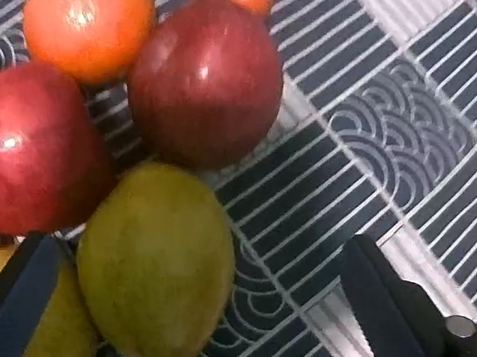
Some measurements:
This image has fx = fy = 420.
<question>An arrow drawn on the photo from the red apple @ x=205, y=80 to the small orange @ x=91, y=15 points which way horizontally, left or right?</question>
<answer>left</answer>
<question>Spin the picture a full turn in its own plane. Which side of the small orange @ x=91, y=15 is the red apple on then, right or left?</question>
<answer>right</answer>
